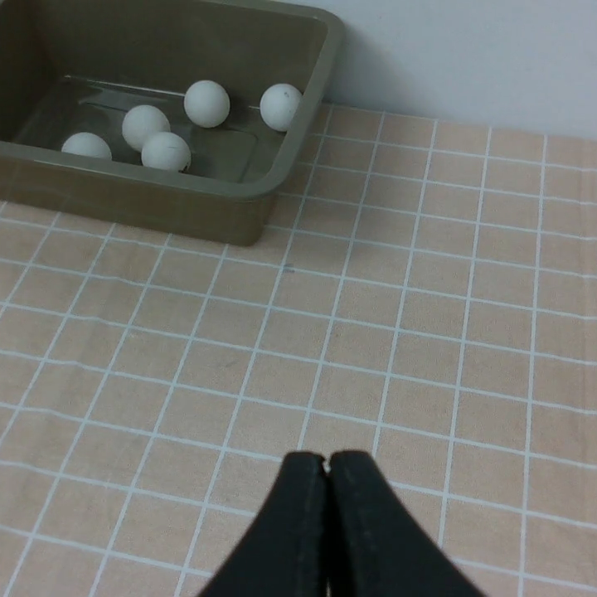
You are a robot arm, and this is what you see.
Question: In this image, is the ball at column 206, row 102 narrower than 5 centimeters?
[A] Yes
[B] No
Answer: A

